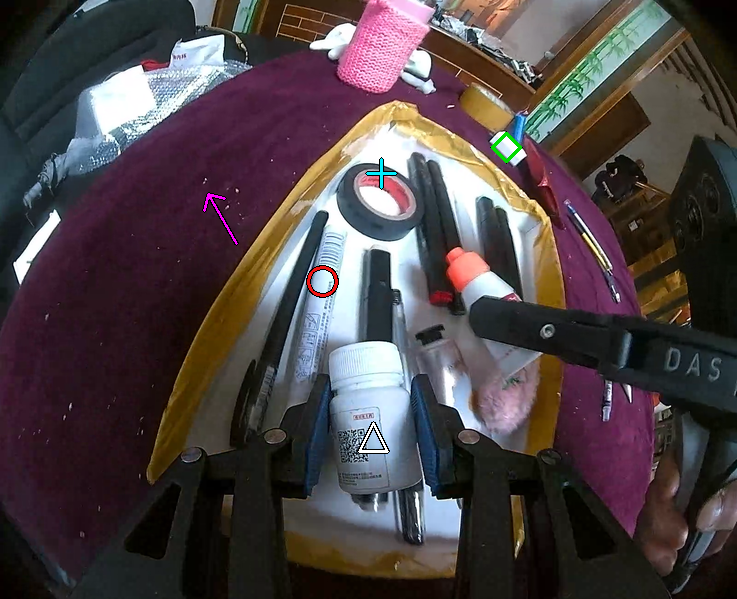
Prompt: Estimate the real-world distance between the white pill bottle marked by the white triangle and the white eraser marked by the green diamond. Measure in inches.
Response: approx. 17.7 inches

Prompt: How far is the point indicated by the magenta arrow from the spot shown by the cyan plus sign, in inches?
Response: approx. 4.8 inches

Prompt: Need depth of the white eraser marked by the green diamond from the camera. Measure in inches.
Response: approx. 13.8 inches

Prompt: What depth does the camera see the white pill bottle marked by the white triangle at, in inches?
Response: approx. 3.8 inches

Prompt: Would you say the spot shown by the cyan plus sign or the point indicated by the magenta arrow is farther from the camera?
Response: the spot shown by the cyan plus sign

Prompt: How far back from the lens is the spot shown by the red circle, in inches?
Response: approx. 5.8 inches

